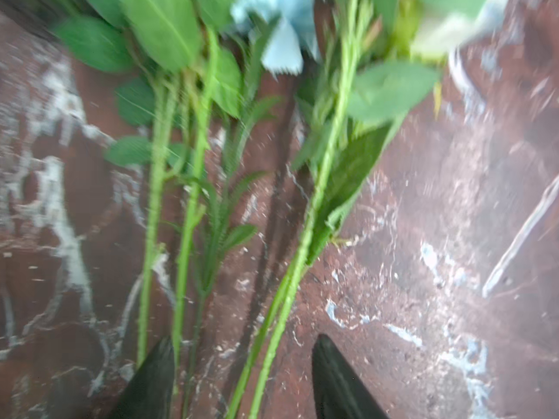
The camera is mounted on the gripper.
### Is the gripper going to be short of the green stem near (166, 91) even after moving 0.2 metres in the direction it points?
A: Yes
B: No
B

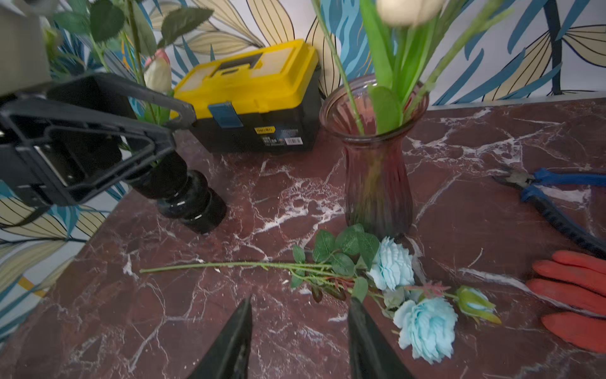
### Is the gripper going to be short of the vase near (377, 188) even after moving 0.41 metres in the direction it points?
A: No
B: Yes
A

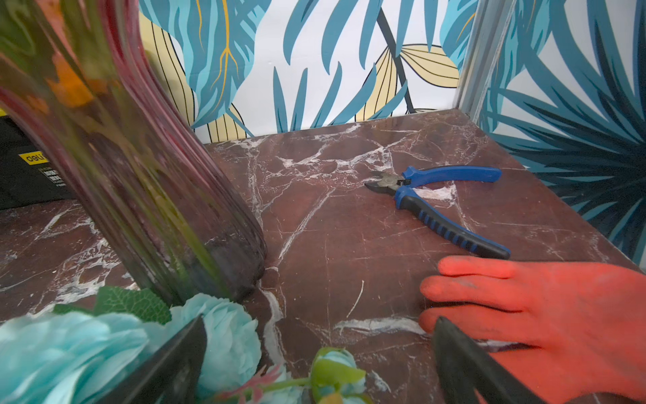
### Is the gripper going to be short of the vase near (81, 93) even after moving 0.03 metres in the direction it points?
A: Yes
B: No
A

